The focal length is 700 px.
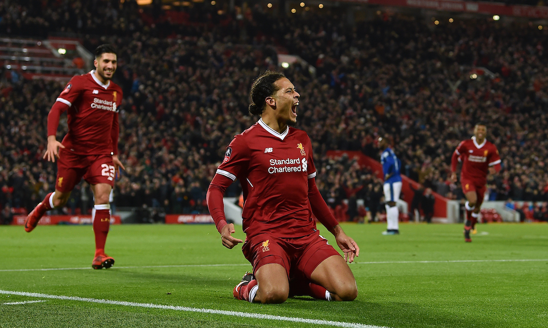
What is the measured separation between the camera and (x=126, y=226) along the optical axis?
21156 millimetres

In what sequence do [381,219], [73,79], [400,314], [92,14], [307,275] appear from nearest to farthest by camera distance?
[400,314] → [307,275] → [73,79] → [381,219] → [92,14]

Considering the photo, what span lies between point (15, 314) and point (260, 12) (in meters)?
36.9

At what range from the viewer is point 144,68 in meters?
30.4

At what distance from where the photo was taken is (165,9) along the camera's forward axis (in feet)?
130

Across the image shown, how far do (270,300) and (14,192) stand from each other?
19227 millimetres

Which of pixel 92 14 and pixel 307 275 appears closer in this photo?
pixel 307 275

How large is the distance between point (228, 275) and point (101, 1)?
97.9ft

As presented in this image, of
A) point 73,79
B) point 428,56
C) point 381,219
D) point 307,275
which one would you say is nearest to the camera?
point 307,275

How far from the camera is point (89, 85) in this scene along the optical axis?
831 cm

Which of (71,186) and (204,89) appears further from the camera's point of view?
(204,89)

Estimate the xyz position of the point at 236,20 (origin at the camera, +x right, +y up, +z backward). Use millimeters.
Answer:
(-2069, 7876, -38438)

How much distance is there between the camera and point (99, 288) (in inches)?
237

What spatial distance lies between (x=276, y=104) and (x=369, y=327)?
2288mm

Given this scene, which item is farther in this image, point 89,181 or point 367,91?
point 367,91

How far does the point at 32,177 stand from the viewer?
22.7m

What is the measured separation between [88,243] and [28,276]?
604 cm

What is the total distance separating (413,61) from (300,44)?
6.57 meters

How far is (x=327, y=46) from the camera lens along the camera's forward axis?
39.6 meters

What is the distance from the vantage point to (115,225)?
894 inches

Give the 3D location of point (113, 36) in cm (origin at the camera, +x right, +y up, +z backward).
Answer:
(-752, 601, -3288)

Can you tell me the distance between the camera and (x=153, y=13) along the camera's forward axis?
1447 inches

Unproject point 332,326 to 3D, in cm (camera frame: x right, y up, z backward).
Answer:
(33, -91, -391)
